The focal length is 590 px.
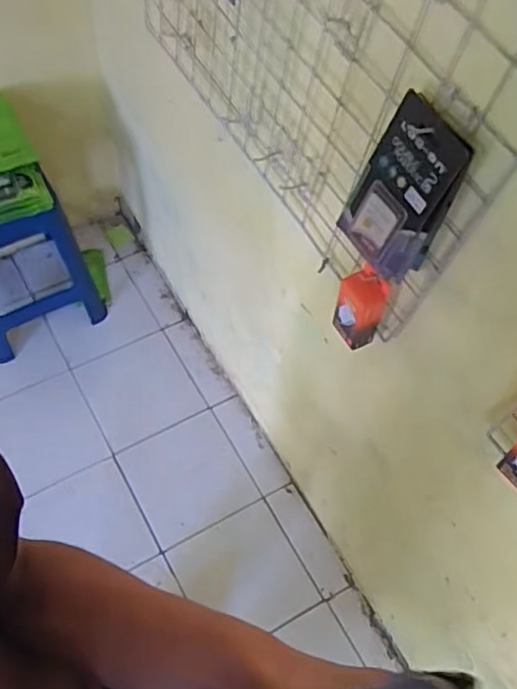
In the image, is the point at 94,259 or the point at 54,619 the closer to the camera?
the point at 54,619

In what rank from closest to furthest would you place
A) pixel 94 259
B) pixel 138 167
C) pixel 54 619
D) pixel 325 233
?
pixel 54 619 → pixel 325 233 → pixel 138 167 → pixel 94 259

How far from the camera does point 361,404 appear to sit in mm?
1038

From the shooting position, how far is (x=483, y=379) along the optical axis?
0.735 metres

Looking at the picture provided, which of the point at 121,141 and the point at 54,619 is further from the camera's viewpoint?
the point at 121,141

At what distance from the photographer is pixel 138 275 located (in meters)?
1.821

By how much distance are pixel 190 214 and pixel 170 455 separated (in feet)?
2.082

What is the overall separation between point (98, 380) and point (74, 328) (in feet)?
0.600

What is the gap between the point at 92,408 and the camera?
1622 mm

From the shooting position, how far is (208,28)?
3.147ft

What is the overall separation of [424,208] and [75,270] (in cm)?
120.6

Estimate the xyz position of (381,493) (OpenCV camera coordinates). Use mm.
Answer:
(228, 278, 1087)

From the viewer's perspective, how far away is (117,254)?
1.869 meters

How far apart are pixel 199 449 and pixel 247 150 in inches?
32.45

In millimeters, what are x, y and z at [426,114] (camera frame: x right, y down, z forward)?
(160, -219, 596)

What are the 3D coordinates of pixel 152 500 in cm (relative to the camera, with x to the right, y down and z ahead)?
(-27.6, 40.6, 149.5)

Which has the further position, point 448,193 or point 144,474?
point 144,474

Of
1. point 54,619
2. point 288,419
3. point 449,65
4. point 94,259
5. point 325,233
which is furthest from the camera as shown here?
point 94,259

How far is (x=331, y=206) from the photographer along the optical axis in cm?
85.5

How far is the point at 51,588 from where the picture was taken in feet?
1.256

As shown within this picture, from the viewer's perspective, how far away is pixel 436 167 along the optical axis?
61.0 cm

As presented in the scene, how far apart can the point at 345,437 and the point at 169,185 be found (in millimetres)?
818

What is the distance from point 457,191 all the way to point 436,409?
328 millimetres
